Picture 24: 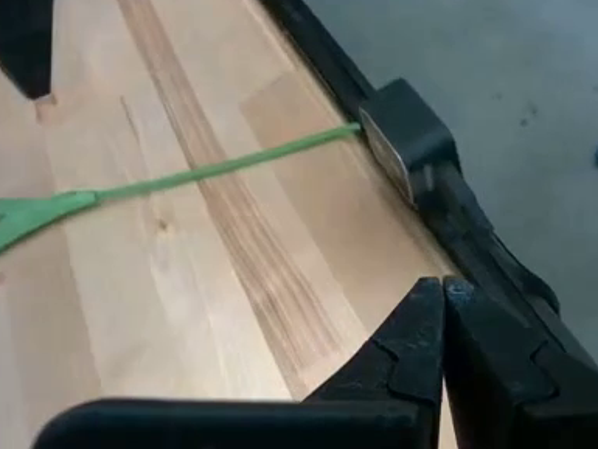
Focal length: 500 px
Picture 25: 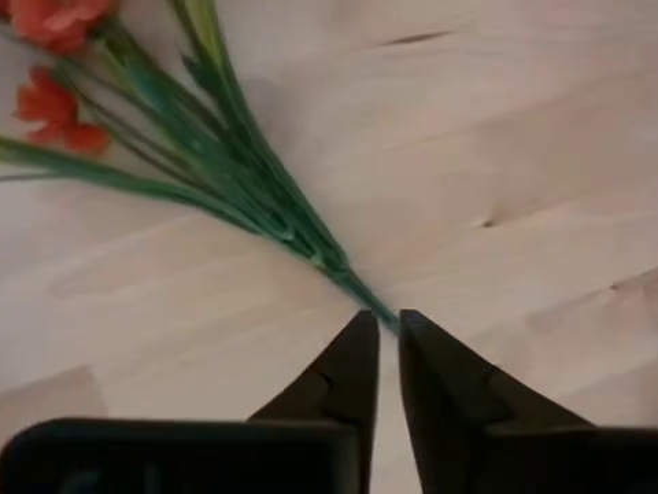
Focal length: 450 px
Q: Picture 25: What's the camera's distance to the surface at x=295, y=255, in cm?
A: 19.4
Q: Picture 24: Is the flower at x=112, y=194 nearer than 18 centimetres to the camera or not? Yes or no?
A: no
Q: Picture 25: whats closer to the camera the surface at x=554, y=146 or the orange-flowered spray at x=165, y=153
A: orange-flowered spray at x=165, y=153
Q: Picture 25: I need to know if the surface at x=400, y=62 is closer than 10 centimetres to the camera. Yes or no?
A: no
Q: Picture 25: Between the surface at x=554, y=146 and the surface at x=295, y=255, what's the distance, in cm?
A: 13.2
